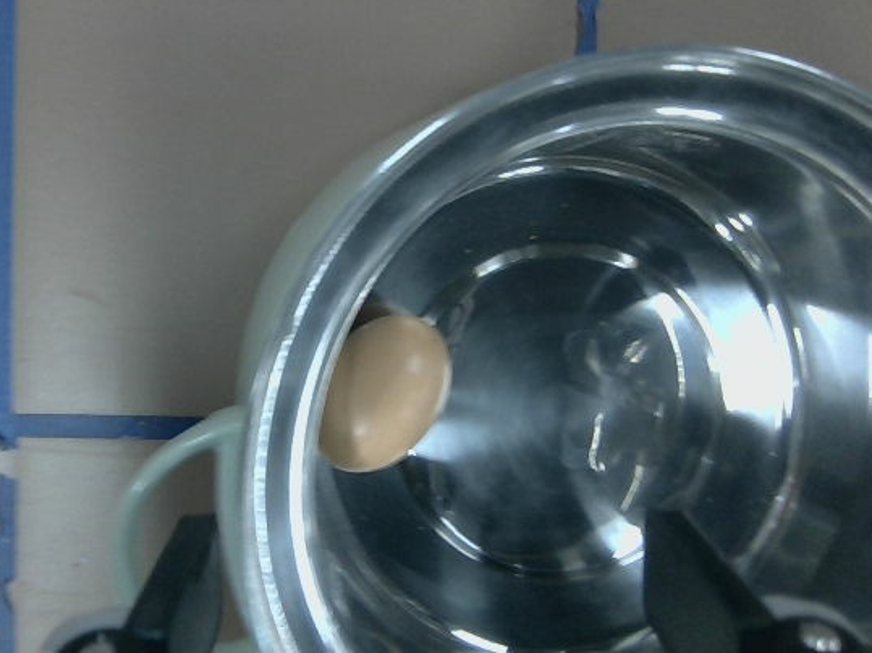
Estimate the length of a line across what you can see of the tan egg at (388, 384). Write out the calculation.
Real size ~ 5.4 cm
Edges: (367, 470), (406, 315)
Size in pixels = sqrt((406 - 367)**2 + (470 - 315)**2) = 160 px
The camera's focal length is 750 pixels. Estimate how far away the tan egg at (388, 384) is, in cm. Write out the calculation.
Depth = focal length * real size / size in pixels = 750 * 5.4 / 160 = 25.3 cm
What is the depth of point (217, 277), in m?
0.316
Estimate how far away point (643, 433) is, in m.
0.304
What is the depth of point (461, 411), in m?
0.295
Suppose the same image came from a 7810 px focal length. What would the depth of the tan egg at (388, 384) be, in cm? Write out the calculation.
Depth = focal length * real size / size in pixels = 7810 * 5.4 / 160 = 263.6 cm
